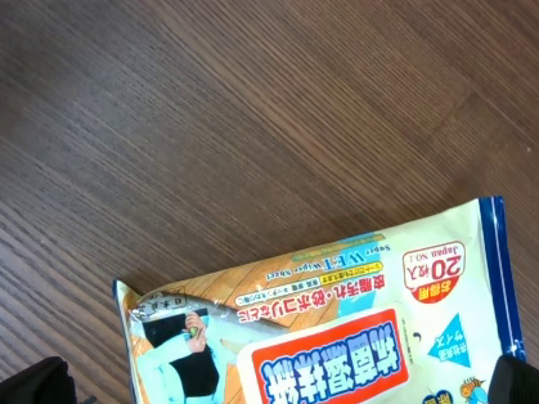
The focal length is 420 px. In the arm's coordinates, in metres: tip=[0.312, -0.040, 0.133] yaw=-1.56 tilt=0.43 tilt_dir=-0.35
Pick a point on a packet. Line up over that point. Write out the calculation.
Packet: pixel (314, 354)
Spot straight below the gripper: (242, 286)
Gap right in the picture ~ 0.037 m
Gap up in the picture ~ -0.034 m
Picture right, in the arm's axes = (cos(yaw), sin(yaw)) = (cos(-1.56), sin(-1.56)) = (0.011, -1.000)
Picture up, in the arm's axes = (-sin(yaw), cos(yaw)) = (1.000, 0.011)
Move = gap right * picture right + gap up * picture up = 0.037 * (0.011, -1.000) + (-0.034) * (1.000, 0.011) = (-0.034, -0.037) m
New position = tip + move = (0.312, -0.040) + (-0.034, -0.037) = (0.278, -0.077) m
Distance to move = sqrt((-0.034)**2 + (-0.037)**2) = 0.050 m
Lined up to begin with (within 0.02 m)? 0.050 >= 0.02, so no
